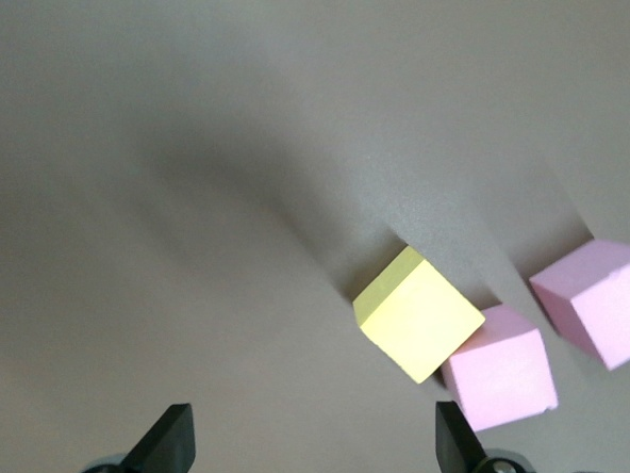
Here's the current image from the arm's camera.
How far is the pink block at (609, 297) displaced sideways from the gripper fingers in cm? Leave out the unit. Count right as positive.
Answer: 18.6
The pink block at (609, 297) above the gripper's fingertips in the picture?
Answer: yes
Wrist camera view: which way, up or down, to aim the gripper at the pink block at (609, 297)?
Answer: up
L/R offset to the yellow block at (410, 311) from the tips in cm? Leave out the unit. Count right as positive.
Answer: 5.6
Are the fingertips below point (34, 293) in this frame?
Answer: yes
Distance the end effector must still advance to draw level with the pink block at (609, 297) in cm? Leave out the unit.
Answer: 10.4
